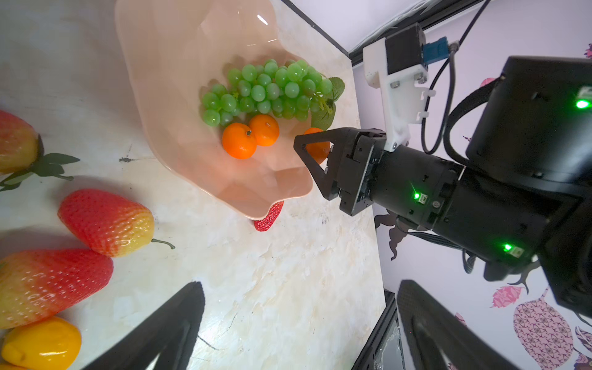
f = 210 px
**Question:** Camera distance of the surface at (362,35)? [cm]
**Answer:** 62.7

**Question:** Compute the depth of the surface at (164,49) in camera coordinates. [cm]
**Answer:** 19.0

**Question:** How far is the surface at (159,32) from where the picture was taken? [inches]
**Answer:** 7.1

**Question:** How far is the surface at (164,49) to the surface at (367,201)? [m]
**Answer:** 0.229

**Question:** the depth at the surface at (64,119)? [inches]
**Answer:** 6.2

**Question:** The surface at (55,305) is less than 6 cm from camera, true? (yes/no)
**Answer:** no

